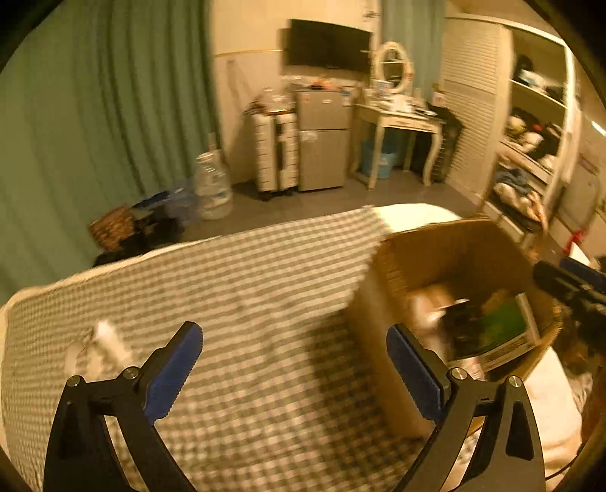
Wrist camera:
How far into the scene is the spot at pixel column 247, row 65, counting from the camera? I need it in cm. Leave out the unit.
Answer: 125
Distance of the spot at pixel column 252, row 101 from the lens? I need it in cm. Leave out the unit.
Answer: 147
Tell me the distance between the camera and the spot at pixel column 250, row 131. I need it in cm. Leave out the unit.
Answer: 147
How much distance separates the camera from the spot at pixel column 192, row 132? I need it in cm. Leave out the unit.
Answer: 152
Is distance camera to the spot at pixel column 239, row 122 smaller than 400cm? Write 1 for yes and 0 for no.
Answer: 1
